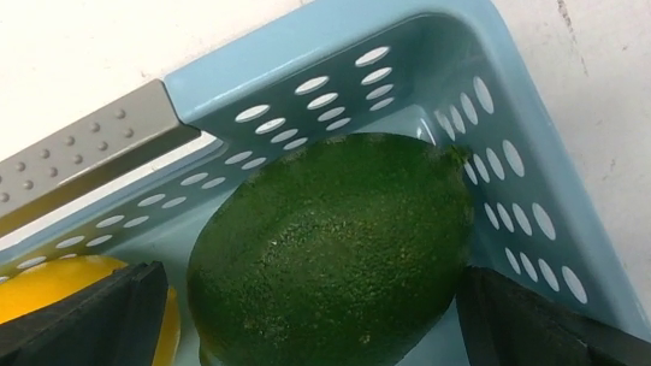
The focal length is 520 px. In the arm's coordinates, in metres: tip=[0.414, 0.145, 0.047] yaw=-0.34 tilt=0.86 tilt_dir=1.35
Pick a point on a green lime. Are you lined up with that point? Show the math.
Green lime: pixel (332, 259)
Going straight down, the gripper lands at: (310, 275)
Offset right in the image ≈ 0.009 m
Offset up in the image ≈ 0.007 m
Image right, in the arm's axes = (cos(yaw), sin(yaw)) = (cos(-0.34), sin(-0.34)) = (0.943, -0.333)
Image up, in the arm's axes = (-sin(yaw), cos(yaw)) = (0.333, 0.943)
Move = offset right · image right + offset up · image up = 0.009 · (0.943, -0.333) + 0.007 · (0.333, 0.943) = (0.011, 0.004) m
New position = tip + move = (0.414, 0.145) + (0.011, 0.004) = (0.425, 0.149) m
Length of the move = √(0.011² + 0.004²) = 0.012 m
Lined up (within 0.02 m)? 0.012 < 0.02, so yes
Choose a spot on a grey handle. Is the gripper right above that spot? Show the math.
Grey handle: pixel (19, 194)
Going straight down, the gripper lands at: (310, 275)
Offset right in the image ≈ -0.057 m
Offset up in the image ≈ 0.022 m
Image right, in the arm's axes = (cos(yaw), sin(yaw)) = (cos(-0.34), sin(-0.34)) = (0.943, -0.333)
Image up, in the arm's axes = (-sin(yaw), cos(yaw)) = (0.333, 0.943)
Move = offset right · image right + offset up · image up = -0.057 · (0.943, -0.333) + 0.022 · (0.333, 0.943) = (-0.046, 0.040) m
New position = tip + move = (0.414, 0.145) + (-0.046, 0.040) = (0.368, 0.185) m
Length of the move = √((-0.046)² + 0.040²) = 0.061 m
Lined up (within 0.02 m)? 0.061 ≥ 0.02, so no
